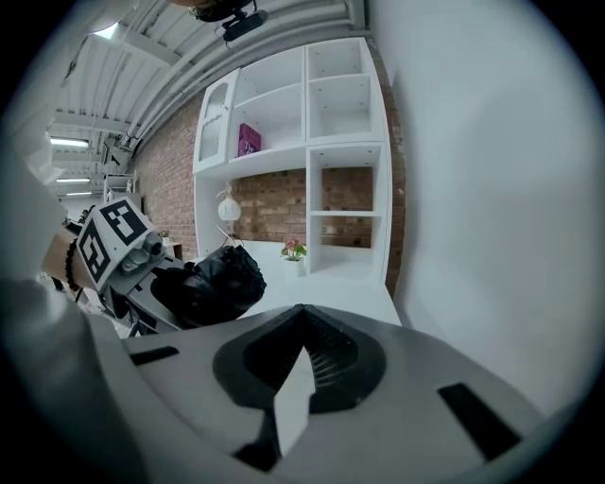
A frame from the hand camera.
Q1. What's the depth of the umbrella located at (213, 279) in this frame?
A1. Roughly 0.134 m

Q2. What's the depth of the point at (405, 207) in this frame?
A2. Roughly 0.704 m

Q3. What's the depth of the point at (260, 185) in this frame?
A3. Roughly 0.940 m

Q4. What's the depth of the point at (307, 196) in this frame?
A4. Roughly 0.529 m

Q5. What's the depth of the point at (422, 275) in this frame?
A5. Roughly 0.488 m

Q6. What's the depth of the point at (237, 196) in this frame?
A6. Roughly 1.009 m

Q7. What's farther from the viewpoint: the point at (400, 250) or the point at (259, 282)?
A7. The point at (400, 250)

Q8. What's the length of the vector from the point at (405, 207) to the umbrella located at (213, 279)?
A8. Roughly 0.901 m

